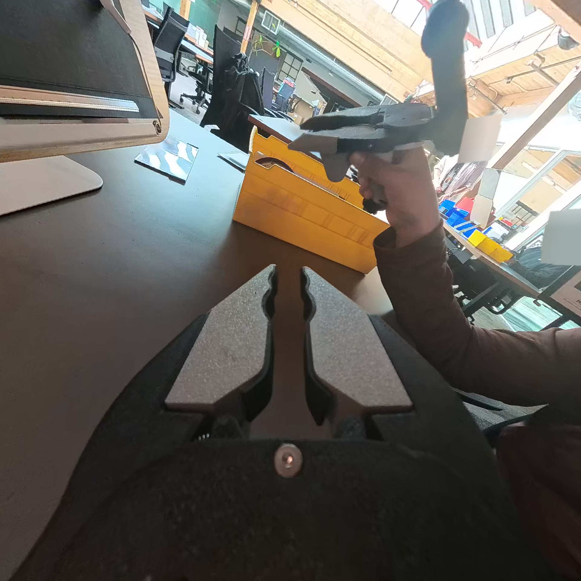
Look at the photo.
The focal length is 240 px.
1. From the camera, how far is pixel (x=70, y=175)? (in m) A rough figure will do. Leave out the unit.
0.27
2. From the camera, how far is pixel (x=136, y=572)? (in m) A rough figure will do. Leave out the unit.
0.04
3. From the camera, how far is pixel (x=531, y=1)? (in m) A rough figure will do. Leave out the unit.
2.74
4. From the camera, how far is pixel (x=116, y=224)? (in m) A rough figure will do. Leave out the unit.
0.25
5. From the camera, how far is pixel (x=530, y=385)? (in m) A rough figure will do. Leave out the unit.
0.33
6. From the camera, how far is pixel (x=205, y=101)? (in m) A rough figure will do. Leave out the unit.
4.12
